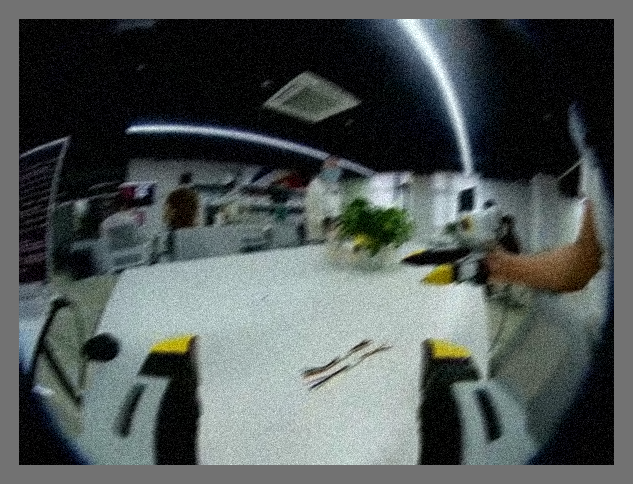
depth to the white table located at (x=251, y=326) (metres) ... 0.401
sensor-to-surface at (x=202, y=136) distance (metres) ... 3.689
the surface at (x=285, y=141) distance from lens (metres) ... 4.055
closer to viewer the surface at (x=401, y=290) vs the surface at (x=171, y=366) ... surface at (x=171, y=366)
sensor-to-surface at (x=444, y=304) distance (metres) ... 0.502
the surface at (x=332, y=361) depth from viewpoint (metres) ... 0.302
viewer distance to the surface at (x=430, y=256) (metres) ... 0.303
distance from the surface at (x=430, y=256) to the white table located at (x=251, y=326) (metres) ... 0.392
